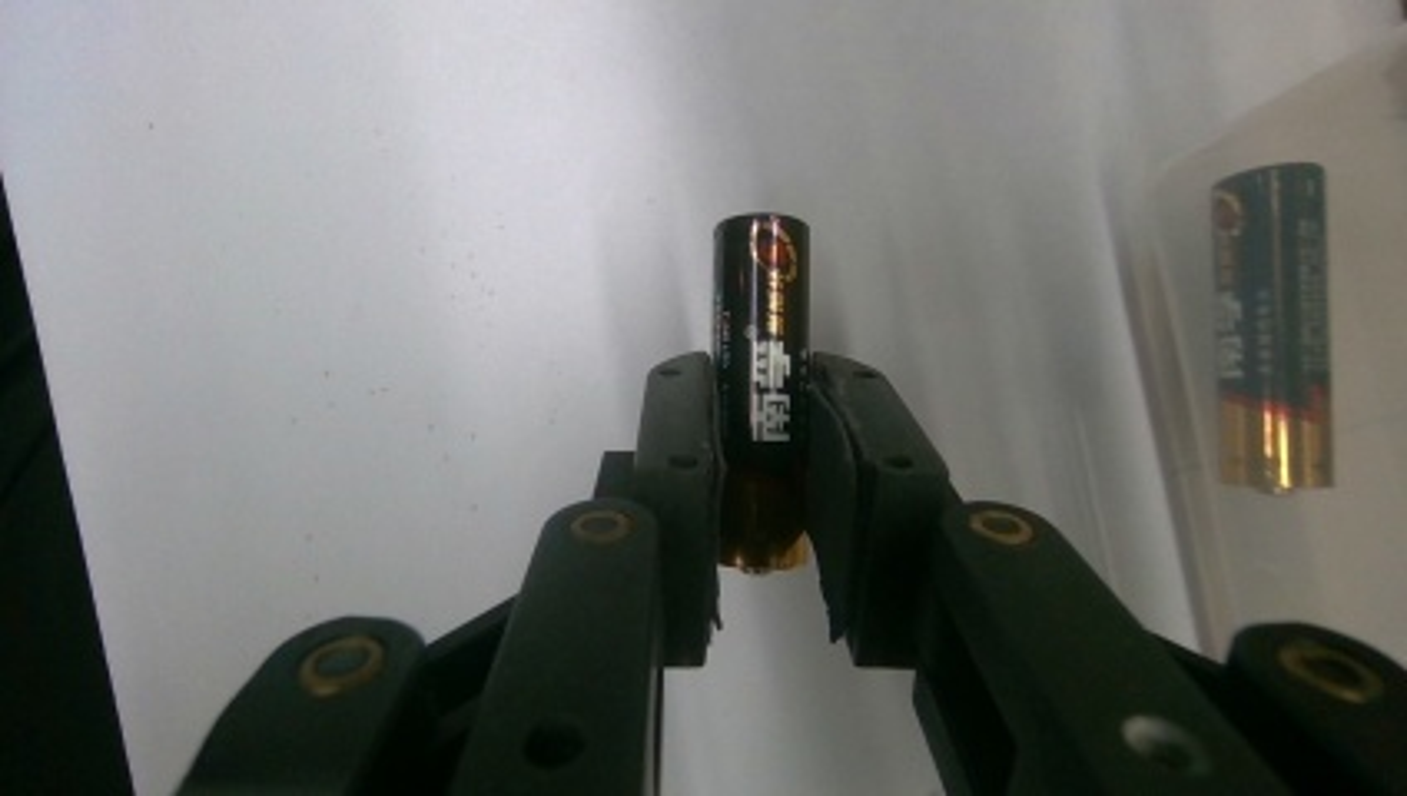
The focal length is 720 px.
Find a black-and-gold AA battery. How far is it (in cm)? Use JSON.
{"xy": [1269, 200], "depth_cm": 10.7}
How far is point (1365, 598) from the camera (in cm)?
14.4
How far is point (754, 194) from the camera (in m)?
0.142
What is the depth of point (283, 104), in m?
0.140
